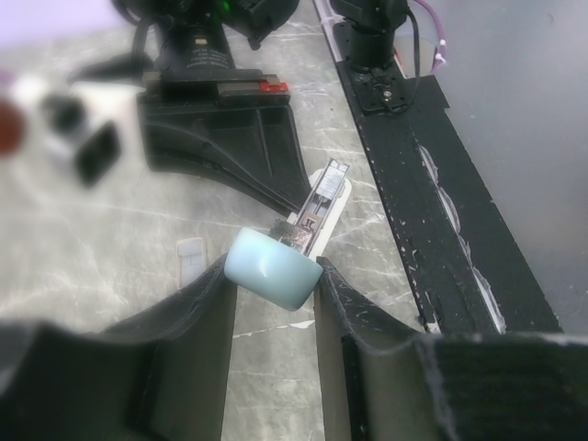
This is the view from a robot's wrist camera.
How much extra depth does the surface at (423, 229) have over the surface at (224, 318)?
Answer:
11.0 inches.
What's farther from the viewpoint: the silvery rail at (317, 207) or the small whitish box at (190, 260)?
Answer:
The small whitish box.
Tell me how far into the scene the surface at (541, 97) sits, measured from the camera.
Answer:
18.2 inches.
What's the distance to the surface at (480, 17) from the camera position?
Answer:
21.7 inches.
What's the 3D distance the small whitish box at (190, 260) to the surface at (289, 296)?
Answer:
11.8 inches.
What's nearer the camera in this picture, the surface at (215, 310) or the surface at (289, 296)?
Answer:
The surface at (215, 310).
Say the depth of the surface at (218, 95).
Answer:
9.4 inches.
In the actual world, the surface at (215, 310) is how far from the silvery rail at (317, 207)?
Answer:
5.1 inches.
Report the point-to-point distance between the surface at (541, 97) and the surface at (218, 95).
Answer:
17.4 inches.
